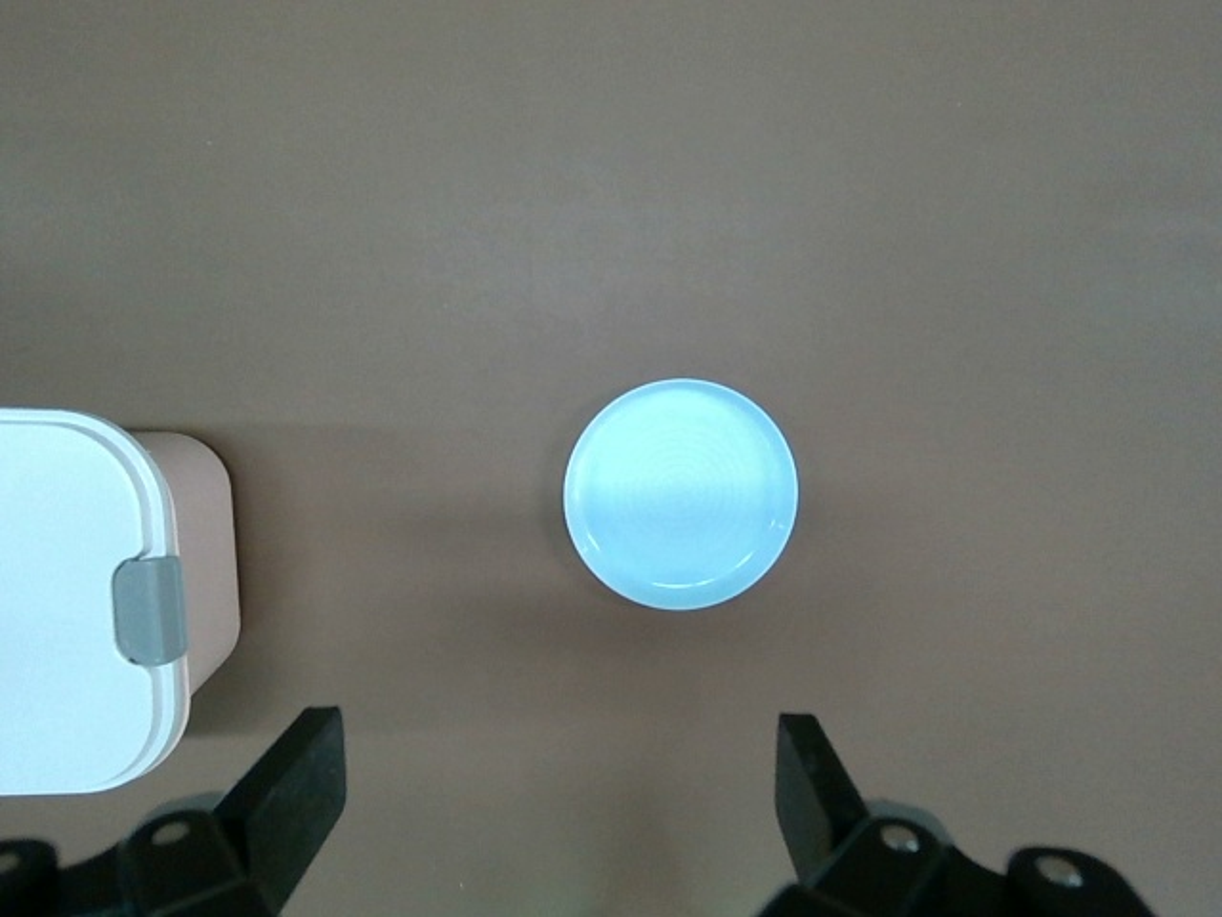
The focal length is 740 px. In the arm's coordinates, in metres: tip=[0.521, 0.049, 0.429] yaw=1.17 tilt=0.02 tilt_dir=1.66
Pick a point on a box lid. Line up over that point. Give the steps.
Box lid: pixel (96, 696)
Spot straight below the gripper: (588, 479)
Gap right in the picture ~ -0.305 m
Gap up in the picture ~ -0.111 m
Picture right, in the arm's axes = (cos(yaw), sin(yaw)) = (cos(1.17), sin(1.17)) = (0.390, 0.921)
Picture up, in the arm's axes = (-sin(yaw), cos(yaw)) = (-0.921, 0.390)
Move = gap right * picture right + gap up * picture up = -0.305 * (0.390, 0.921) + (-0.111) * (-0.921, 0.390) = (-0.017, -0.324) m
New position = tip + move = (0.521, 0.049) + (-0.017, -0.324) = (0.504, -0.275) m
Distance to move = sqrt((-0.017)**2 + (-0.324)**2) = 0.324 m
Lined up before the move (within 0.02 m)? 0.324 >= 0.02, so no
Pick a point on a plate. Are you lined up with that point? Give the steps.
Plate: pixel (680, 478)
Spot straight below the gripper: (588, 479)
Gap right in the picture ~ 0.073 m
Gap up in the picture ~ -0.001 m
Picture right, in the arm's axes = (cos(yaw), sin(yaw)) = (cos(1.17), sin(1.17)) = (0.390, 0.921)
Picture up, in the arm's axes = (-sin(yaw), cos(yaw)) = (-0.921, 0.390)
Move = gap right * picture right + gap up * picture up = 0.073 * (0.390, 0.921) + (-0.001) * (-0.921, 0.390) = (0.029, 0.067) m
New position = tip + move = (0.521, 0.049) + (0.029, 0.067) = (0.550, 0.116) m
Distance to move = sqrt(0.029**2 + 0.067**2) = 0.073 m
Lined up (within 0.02 m)? 0.073 >= 0.02, so no
